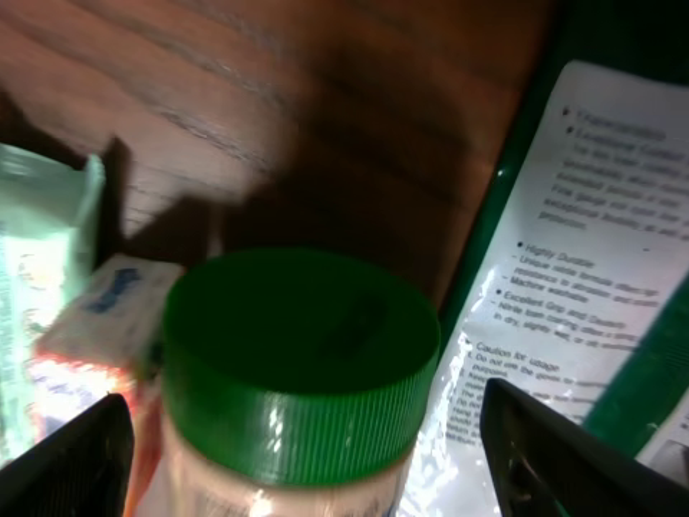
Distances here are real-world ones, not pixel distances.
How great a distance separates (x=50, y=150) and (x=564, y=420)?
14.5 centimetres

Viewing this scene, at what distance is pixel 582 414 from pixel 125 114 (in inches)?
6.52

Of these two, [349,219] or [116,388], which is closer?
[116,388]

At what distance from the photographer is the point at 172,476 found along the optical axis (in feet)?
0.349

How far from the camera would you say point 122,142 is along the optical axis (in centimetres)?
12.9

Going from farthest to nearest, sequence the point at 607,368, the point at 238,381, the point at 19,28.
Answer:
1. the point at 607,368
2. the point at 19,28
3. the point at 238,381

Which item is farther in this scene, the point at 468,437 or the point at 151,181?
the point at 468,437

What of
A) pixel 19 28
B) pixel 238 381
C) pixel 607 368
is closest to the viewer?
pixel 238 381

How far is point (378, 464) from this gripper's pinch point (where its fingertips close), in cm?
1.9

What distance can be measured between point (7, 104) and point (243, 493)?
12.4 centimetres

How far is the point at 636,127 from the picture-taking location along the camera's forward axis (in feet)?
0.395

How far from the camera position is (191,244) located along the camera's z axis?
14.3cm

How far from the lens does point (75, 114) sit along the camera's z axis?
125 mm

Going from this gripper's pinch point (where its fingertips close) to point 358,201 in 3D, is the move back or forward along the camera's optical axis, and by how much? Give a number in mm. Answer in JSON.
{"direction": "forward", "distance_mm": 43}

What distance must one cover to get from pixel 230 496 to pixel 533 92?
119mm

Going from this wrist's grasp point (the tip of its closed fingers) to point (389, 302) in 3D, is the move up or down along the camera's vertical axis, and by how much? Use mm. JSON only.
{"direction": "up", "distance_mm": 24}

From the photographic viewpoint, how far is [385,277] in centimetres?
12.4

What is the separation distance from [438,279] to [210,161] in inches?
3.05

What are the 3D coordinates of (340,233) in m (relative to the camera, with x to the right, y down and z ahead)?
(-0.001, -0.008, 0.141)

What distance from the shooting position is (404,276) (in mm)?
147

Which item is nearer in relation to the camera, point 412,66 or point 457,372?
point 412,66

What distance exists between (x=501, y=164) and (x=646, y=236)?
41 millimetres

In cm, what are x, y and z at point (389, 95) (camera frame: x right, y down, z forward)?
(1.2, -4.3, 12.5)

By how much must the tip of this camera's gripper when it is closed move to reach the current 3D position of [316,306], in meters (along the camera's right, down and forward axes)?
(0.004, -0.023, 0.013)

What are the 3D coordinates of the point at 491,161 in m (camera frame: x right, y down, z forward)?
(0.040, -0.027, 0.132)

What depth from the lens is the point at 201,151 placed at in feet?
0.428

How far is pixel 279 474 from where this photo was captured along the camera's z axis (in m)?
0.091
